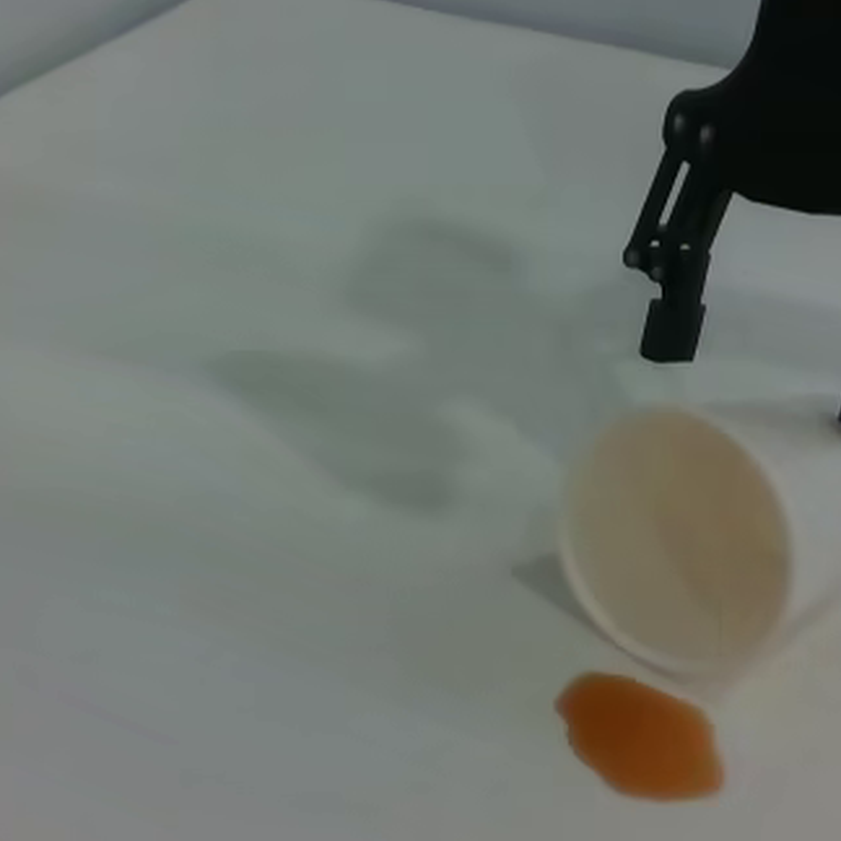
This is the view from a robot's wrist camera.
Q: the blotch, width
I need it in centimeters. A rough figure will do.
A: 4
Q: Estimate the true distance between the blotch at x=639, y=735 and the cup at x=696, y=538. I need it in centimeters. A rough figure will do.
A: 6
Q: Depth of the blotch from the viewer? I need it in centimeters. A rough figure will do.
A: 39
